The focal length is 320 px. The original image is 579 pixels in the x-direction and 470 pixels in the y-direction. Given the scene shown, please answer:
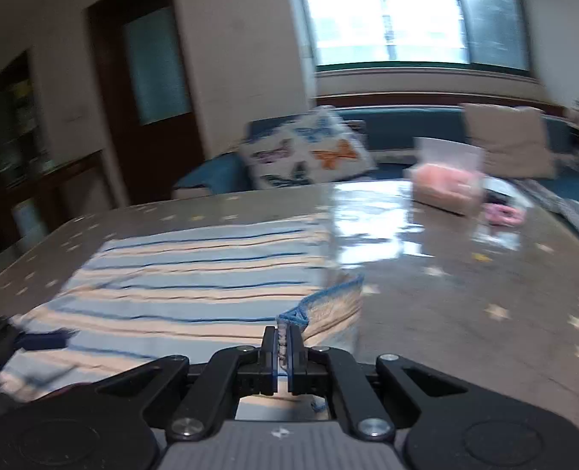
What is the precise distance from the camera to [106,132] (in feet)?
7.47

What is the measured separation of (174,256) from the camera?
0.48 meters

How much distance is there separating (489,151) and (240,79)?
5.479ft

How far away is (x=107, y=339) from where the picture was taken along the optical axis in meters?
0.31

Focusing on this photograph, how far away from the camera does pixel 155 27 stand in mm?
2107

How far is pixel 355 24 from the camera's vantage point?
7.388 ft

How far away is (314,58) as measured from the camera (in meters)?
2.45

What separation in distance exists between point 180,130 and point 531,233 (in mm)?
2481

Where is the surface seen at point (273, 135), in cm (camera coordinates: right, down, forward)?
(-9.0, -57.1, 175.6)

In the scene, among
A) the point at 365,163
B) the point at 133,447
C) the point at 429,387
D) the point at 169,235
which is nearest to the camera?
the point at 133,447

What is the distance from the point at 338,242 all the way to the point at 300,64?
1840 mm

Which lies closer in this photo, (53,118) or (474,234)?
(474,234)

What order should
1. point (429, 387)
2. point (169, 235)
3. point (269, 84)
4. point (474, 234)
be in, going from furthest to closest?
point (269, 84), point (169, 235), point (474, 234), point (429, 387)

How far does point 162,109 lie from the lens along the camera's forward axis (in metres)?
2.47

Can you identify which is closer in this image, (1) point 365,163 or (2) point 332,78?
(1) point 365,163

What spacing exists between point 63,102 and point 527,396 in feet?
10.82

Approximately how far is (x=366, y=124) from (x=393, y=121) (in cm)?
17.0

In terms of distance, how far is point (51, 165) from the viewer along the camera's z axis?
2204mm

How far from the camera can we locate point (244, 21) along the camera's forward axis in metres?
1.78

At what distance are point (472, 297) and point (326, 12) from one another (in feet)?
9.17

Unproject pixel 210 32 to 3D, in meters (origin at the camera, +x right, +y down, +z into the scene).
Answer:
(-0.534, -1.419, 1.833)

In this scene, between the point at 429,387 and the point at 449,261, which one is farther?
the point at 449,261

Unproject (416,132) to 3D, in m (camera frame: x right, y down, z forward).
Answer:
(0.784, -0.644, 1.781)
